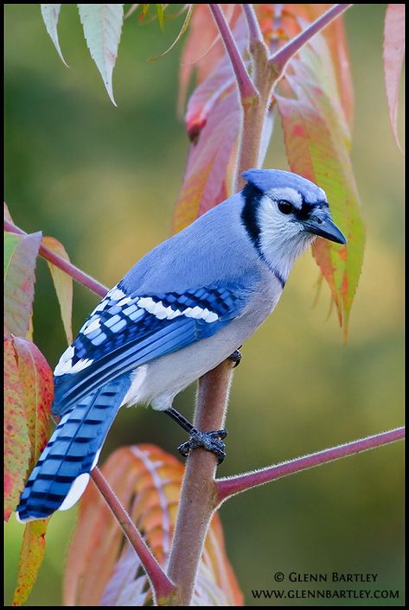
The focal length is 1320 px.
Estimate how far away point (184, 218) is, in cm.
76.3
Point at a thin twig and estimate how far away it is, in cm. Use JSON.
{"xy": [198, 486], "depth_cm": 66.4}
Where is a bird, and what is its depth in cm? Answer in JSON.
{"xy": [175, 324], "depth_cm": 75.9}
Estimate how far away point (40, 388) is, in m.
0.613
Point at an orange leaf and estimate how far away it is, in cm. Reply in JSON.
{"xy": [325, 164], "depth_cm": 72.7}
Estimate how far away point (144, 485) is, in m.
0.759
